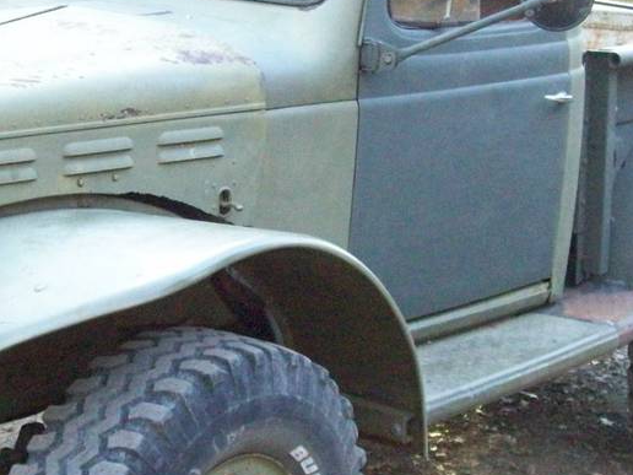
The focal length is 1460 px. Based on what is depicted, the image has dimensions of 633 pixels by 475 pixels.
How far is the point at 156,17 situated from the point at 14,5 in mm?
596

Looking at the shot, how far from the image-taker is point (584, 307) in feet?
15.2

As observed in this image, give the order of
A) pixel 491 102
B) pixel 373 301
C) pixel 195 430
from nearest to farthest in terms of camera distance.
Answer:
pixel 195 430
pixel 373 301
pixel 491 102

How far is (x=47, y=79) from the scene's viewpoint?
330 centimetres

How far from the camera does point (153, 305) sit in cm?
340

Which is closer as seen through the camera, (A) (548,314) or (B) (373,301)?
(B) (373,301)

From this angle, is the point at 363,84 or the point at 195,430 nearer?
the point at 195,430

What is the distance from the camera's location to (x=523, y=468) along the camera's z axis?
518 centimetres

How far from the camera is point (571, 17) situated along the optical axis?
3763 millimetres

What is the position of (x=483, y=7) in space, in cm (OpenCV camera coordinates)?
(49, -67, 435)

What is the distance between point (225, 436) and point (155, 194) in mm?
717

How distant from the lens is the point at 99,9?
3963 millimetres

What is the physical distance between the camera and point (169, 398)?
9.64 feet

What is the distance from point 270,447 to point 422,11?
1.48 m

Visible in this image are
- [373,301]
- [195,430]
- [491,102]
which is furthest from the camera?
[491,102]

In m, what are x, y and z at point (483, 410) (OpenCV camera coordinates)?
(0.65, 0.68, 5.82)

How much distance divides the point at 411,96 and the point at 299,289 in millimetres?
708

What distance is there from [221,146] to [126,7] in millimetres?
628

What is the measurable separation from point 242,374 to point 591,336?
1.54 meters

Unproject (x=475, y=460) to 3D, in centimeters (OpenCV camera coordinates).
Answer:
(56, 79, 523)

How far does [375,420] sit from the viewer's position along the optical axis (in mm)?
3739

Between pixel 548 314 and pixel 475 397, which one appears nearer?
pixel 475 397

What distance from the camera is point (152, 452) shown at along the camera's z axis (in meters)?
2.86
